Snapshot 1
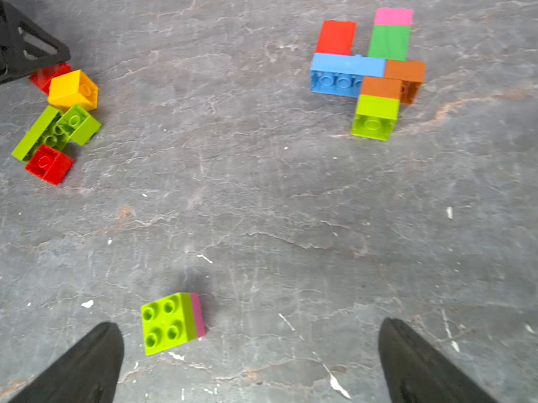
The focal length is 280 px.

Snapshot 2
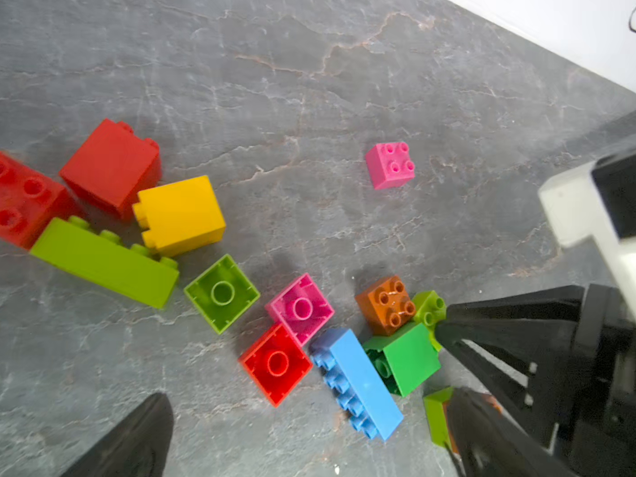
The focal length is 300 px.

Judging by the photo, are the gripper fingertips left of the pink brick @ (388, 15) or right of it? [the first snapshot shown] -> Left.
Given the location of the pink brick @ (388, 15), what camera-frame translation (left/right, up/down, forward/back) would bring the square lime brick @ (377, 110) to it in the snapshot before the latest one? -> 26 mm right, 92 mm up, 34 mm forward.
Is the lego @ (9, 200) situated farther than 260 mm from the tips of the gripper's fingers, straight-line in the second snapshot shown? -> No.
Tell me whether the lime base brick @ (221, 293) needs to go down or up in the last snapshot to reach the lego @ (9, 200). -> Up.
